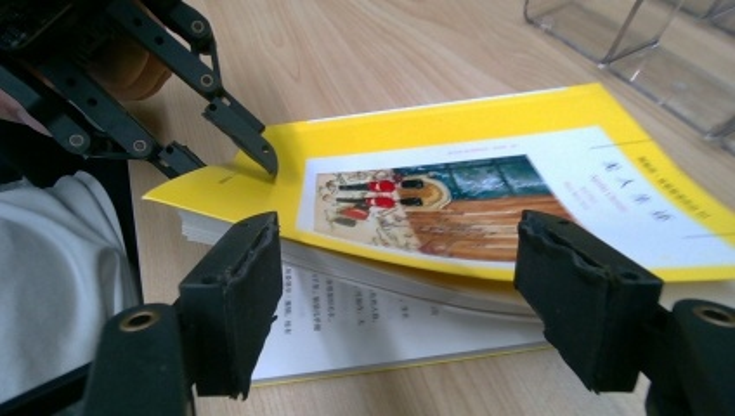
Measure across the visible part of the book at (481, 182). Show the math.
Real size ≈ 24.3 cm
Endpoints: (167, 182), (694, 182)
Size in pixels = 694 - 167 = 527 px
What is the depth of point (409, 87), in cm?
26.2
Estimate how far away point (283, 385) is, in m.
0.16
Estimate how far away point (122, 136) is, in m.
0.15
